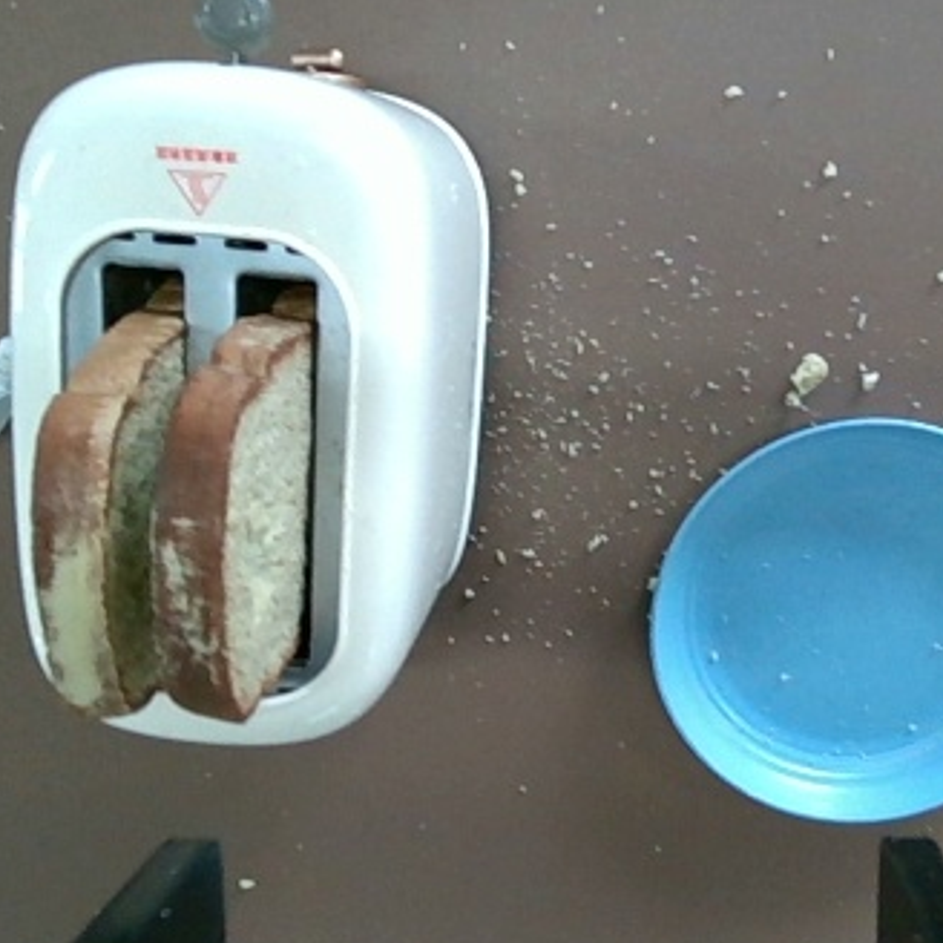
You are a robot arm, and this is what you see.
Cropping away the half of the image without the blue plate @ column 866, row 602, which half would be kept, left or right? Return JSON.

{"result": "right"}

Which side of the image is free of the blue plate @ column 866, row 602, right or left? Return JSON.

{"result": "left"}

